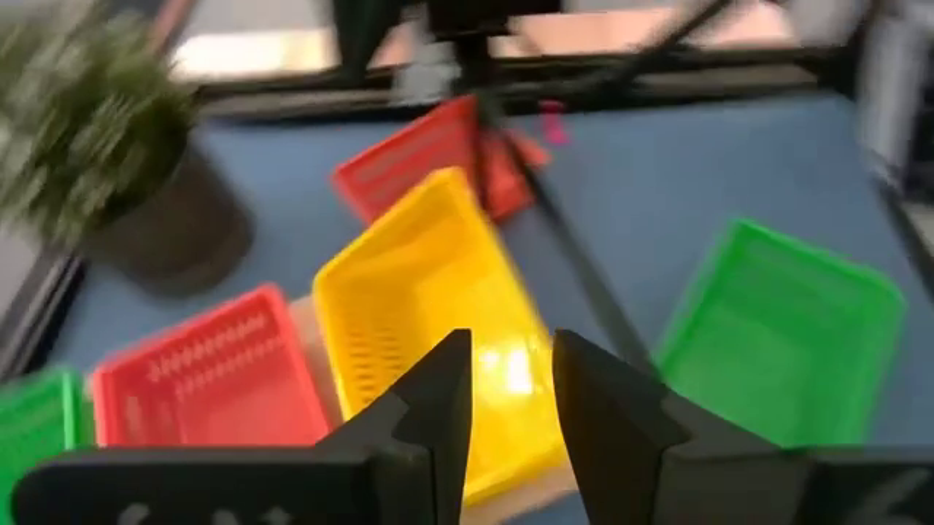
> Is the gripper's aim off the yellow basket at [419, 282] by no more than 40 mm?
no
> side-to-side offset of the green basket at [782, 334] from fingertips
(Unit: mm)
225 right
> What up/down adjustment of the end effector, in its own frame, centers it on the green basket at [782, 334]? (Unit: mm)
114 down
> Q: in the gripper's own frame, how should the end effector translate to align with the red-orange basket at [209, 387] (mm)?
187 left and 129 down
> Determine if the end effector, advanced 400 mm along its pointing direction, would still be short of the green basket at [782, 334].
no
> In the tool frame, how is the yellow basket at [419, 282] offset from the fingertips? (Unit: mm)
46 left, 65 down and 204 forward
